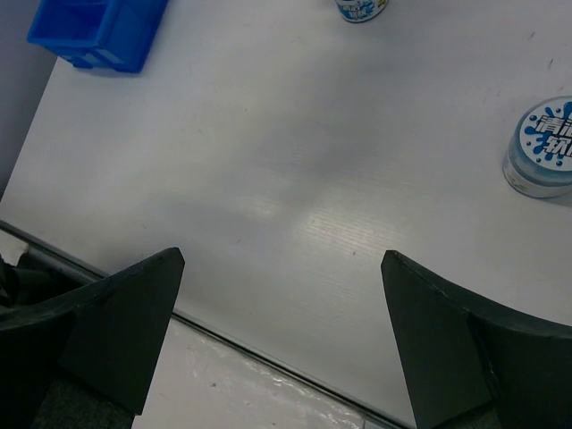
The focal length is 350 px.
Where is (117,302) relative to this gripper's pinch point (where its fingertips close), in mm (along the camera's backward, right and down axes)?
(52, -43, 6)

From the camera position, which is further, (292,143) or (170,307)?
(292,143)

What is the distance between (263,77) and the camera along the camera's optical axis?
18.72 inches

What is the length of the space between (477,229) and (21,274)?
0.596m

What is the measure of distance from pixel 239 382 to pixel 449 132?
1.161 feet

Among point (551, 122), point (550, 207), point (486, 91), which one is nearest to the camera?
point (551, 122)

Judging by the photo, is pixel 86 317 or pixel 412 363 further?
pixel 412 363

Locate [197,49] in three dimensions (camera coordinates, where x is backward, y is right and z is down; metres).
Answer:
(-0.539, -0.148, -0.251)

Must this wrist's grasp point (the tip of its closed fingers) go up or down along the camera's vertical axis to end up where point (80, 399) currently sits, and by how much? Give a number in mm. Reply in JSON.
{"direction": "down", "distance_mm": 25}

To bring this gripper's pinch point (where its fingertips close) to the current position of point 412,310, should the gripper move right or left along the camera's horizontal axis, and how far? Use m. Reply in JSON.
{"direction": "right", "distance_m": 0.043}

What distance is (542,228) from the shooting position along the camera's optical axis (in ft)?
1.016

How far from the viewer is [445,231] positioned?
34.2cm

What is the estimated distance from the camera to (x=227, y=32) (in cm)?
52.1

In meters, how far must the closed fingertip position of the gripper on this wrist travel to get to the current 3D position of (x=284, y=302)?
0.259

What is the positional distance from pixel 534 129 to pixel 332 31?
280 millimetres

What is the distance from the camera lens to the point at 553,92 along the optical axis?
12.94 inches

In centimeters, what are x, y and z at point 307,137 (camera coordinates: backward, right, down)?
(-42.7, 1.7, -9.1)

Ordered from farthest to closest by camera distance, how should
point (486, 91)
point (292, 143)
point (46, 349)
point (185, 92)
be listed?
point (185, 92) → point (292, 143) → point (486, 91) → point (46, 349)

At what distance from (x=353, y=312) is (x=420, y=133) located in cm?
20.1

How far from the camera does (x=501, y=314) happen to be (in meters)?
0.080

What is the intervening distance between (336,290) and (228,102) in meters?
0.297

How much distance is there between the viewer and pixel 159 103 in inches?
21.60

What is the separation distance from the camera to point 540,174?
26.9 cm

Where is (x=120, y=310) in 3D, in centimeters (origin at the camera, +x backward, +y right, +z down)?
(-9.8, -4.9, 2.8)

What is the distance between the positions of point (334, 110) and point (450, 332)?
1.209ft

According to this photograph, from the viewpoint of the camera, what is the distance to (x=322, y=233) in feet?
1.292

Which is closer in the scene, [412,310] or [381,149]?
[412,310]
